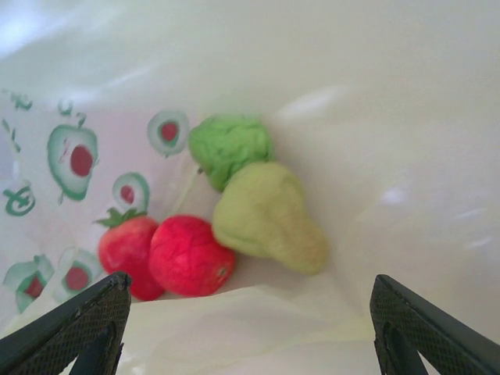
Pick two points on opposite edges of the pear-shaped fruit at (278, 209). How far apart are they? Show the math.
Physical size ≈ 6.5 cm
Endpoints: (263, 256), (291, 173)
Apparent size = √((291 - 263)² + (256 - 173)²) = 88 px
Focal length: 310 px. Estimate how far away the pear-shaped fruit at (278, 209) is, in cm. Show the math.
Depth = focal length · physical size / apparent size = 310 · 6.5 / 88 = 22.9 cm
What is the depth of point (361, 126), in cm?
27.2
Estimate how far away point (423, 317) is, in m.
0.070
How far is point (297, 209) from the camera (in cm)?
22.5
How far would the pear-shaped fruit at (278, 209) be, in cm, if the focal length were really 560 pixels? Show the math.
Depth = focal length · physical size / apparent size = 560 · 6.5 / 88 = 41.4 cm
